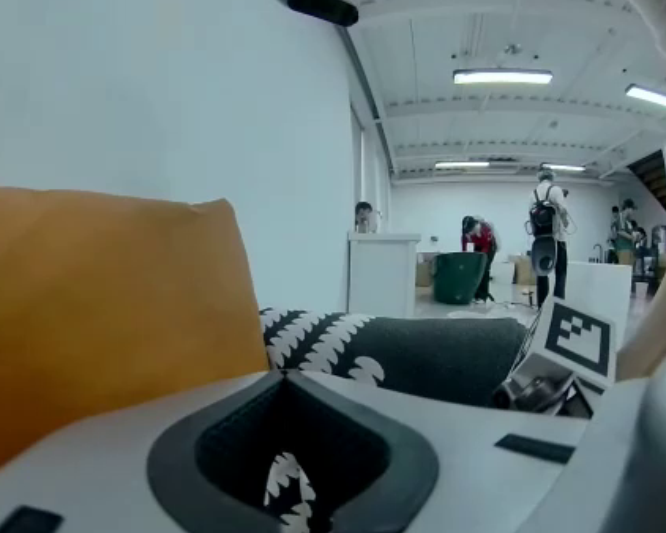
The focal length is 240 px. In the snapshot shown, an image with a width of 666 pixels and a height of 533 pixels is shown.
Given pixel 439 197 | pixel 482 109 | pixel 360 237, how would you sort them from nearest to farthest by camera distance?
pixel 360 237 < pixel 482 109 < pixel 439 197

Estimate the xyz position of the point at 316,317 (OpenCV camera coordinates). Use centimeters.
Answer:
(-2.7, 8.7, 40.0)

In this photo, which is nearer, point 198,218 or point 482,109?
point 198,218

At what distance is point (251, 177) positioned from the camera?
69.6 cm

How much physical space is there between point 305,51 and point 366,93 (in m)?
2.025

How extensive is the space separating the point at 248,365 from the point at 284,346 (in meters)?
0.088

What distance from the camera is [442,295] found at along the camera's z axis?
10.277 ft

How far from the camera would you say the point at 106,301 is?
0.142 metres

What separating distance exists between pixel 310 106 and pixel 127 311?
4.280 feet

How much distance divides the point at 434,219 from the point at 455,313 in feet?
11.996

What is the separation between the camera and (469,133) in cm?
389.3

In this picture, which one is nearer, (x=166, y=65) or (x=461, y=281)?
(x=166, y=65)

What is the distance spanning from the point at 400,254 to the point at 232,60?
58.21 inches

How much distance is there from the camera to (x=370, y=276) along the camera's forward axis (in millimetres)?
1773

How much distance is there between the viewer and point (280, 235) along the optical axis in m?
0.878

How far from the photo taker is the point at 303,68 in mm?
1036

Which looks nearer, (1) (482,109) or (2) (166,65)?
(2) (166,65)

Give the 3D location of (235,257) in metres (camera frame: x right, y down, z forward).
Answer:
(-0.138, -0.012, 0.321)

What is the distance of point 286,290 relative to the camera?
94.0cm

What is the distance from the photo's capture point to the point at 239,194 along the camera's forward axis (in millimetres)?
643

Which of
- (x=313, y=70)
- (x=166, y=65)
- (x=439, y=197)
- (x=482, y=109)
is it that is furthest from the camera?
(x=439, y=197)

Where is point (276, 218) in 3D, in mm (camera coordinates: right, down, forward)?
(-205, -180, 853)

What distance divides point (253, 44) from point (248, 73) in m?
0.150
